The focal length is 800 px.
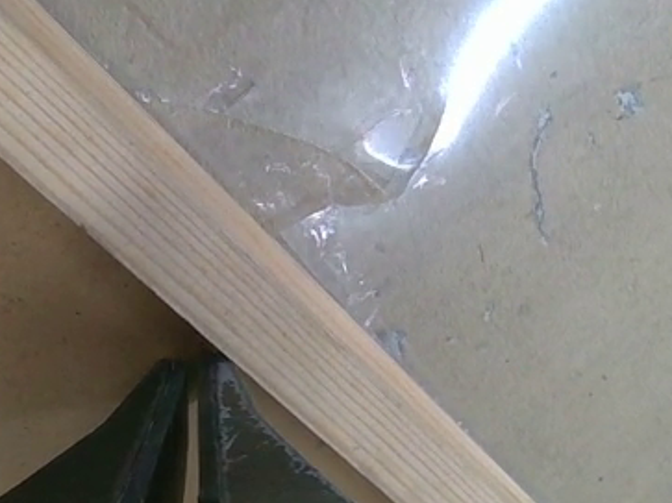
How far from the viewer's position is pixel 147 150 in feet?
0.406

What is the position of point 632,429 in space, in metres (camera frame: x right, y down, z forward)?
(0.072, 0.044, 0.208)

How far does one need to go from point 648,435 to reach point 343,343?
0.335 feet

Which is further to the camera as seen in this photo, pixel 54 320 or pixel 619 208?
pixel 619 208

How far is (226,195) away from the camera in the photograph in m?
0.139

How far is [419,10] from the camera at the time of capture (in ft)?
0.488

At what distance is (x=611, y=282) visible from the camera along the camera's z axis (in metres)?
0.189

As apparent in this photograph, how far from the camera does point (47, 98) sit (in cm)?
11.2

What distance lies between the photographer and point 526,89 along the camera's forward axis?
0.537 ft

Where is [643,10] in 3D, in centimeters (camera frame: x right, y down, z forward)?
(6.2, -4.9, 16.9)

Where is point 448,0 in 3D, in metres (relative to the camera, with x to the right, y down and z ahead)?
(0.020, -0.047, 0.151)

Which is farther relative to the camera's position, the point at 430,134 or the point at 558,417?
the point at 558,417

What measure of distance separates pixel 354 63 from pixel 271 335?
0.052 metres

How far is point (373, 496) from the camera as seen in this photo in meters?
0.166

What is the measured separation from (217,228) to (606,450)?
0.414 ft

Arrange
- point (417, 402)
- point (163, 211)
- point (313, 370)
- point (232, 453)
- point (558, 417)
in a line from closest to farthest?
point (232, 453) → point (163, 211) → point (313, 370) → point (417, 402) → point (558, 417)

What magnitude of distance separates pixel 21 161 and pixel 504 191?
0.099 m

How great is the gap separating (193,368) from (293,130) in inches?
1.84

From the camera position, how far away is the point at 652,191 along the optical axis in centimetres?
18.5

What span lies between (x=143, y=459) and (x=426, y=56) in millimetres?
95

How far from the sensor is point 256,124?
14.3cm

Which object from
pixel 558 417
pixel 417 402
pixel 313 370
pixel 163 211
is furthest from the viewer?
pixel 558 417

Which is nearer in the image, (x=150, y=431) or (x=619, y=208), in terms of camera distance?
(x=150, y=431)
